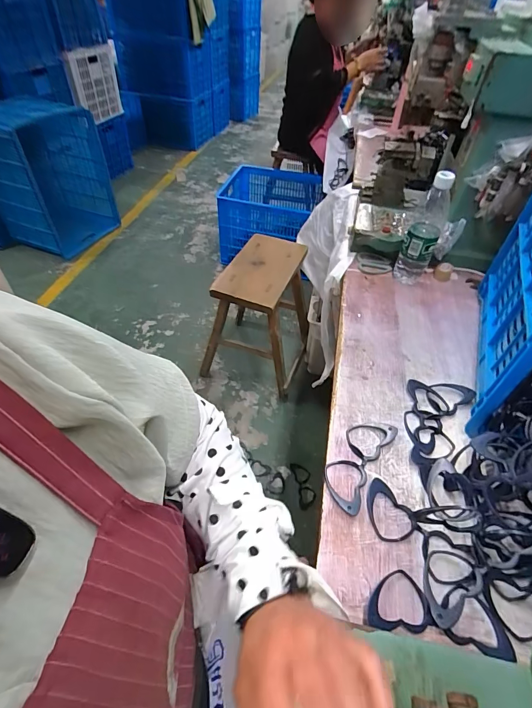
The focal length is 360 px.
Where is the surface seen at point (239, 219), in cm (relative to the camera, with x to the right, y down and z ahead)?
(-14.4, -71.8, 189.7)

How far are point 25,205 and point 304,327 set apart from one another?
5.034 feet

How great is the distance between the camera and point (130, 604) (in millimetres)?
217

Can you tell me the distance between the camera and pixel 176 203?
2.468 meters

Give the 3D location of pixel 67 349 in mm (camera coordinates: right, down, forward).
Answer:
(-122, -3, 219)

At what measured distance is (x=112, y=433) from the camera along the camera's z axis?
220 millimetres

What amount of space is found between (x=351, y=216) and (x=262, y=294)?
0.361 metres

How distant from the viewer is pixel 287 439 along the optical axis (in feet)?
4.377

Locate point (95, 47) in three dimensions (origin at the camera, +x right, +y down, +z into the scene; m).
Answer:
(-0.922, -1.655, 1.916)

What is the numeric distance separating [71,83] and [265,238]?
1730 millimetres

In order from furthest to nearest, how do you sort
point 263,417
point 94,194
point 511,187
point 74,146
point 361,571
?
point 94,194, point 74,146, point 263,417, point 511,187, point 361,571

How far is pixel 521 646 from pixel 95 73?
9.381 ft

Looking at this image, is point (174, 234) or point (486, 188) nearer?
point (486, 188)

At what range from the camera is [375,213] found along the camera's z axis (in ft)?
2.940

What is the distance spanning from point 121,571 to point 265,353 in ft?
3.689

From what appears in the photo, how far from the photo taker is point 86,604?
0.649ft

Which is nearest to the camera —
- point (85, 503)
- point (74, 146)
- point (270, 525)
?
point (85, 503)

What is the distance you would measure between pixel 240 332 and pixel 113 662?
1.590 meters

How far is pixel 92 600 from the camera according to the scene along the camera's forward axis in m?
0.201

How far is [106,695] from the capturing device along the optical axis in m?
0.199

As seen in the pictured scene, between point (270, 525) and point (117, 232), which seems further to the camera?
point (117, 232)

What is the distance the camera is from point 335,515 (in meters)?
0.448

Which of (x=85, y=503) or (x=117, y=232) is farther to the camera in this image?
(x=117, y=232)
